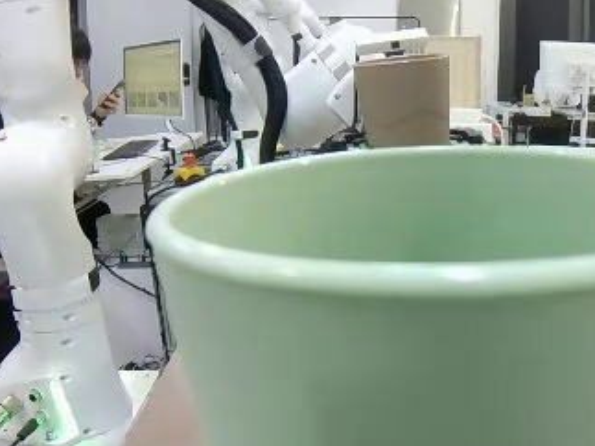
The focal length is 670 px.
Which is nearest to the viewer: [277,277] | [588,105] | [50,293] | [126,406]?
[277,277]

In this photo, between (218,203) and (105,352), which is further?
(105,352)

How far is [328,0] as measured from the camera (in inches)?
227.84

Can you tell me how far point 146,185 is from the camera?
2647mm

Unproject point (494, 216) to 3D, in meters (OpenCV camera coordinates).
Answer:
(0.034, -0.001, 0.111)

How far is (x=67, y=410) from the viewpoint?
31.04 inches

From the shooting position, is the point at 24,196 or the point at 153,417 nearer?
the point at 153,417

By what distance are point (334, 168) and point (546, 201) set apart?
3.6 cm

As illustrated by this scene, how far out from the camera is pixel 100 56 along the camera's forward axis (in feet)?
15.484

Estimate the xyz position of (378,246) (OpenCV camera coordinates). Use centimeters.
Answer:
(1.4, 0.4, 11.7)

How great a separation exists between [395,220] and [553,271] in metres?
0.065

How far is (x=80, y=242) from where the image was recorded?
0.790 meters

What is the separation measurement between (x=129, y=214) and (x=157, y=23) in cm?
230.3

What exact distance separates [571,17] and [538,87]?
2.983 feet

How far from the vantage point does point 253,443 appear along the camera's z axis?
66 millimetres

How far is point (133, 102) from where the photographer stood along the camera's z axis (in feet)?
11.176

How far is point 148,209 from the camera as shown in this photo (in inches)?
102.26

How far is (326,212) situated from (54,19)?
676 mm

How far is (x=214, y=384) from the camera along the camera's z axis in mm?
68

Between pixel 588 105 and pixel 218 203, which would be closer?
pixel 218 203

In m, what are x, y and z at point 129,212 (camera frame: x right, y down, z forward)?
(-0.696, -0.052, 2.701)

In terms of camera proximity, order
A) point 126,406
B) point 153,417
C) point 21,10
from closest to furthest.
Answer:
point 153,417
point 21,10
point 126,406

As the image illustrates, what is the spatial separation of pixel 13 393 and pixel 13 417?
0.107 feet
